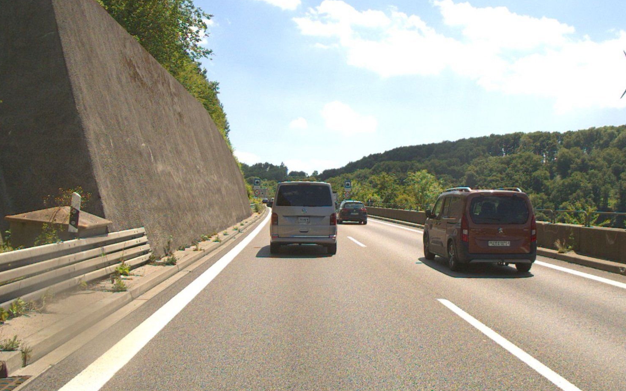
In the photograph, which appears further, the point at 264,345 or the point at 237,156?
the point at 237,156

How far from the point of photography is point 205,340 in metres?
7.34

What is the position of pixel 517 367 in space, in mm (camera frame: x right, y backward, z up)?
(1912, -6339, -1529)

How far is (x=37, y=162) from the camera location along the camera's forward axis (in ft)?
39.7

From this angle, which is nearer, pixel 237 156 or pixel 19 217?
pixel 19 217

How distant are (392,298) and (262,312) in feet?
8.32

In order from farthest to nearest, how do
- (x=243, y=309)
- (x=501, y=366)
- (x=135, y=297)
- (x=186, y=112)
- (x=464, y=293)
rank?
(x=186, y=112) > (x=464, y=293) > (x=135, y=297) > (x=243, y=309) > (x=501, y=366)

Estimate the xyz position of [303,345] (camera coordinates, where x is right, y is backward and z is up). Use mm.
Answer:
(-100, -7260, -1522)

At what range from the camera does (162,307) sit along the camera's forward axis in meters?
9.57

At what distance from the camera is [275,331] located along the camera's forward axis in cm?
805

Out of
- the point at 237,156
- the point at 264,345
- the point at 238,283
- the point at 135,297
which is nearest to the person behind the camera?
the point at 264,345

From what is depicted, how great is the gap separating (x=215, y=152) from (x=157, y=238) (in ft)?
64.3

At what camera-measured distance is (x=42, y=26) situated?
12.5 metres

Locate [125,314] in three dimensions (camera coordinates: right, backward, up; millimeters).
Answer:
(-2467, -9019, -1494)

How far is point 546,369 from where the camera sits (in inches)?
250

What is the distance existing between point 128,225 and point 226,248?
7573mm

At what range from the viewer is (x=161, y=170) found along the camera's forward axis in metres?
18.6

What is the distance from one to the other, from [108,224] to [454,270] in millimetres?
7915

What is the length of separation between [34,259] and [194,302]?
2517 mm

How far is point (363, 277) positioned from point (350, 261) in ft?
11.4

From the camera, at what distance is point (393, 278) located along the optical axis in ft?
44.7

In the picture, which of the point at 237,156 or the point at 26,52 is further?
the point at 237,156

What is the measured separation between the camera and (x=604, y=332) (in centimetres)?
824
